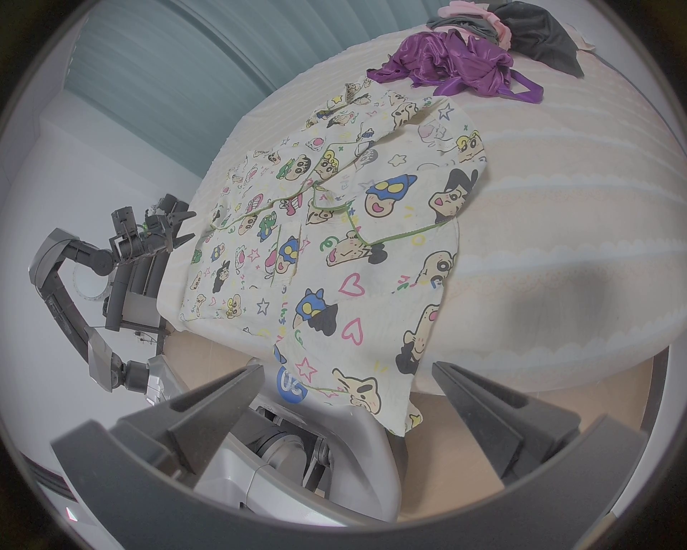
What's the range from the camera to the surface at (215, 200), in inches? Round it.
20 in
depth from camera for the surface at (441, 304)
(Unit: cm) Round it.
13 cm
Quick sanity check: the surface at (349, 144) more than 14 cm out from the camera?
yes
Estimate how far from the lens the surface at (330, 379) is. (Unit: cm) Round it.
16 cm
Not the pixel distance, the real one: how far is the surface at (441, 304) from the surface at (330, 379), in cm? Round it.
12 cm
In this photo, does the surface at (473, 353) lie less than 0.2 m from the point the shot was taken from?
yes
